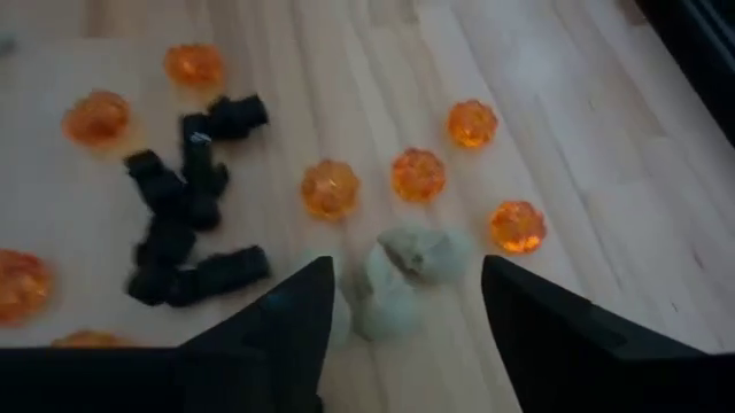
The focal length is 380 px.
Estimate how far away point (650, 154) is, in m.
0.195
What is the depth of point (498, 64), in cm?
20.1
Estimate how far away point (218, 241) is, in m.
0.141
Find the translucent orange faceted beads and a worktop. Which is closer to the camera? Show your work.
Translucent orange faceted beads: at (331, 188), depth: about 14.6 cm
Worktop: at (343, 69), depth: about 18.2 cm
Comparison: 14.6 < 18.2
Closer: translucent orange faceted beads
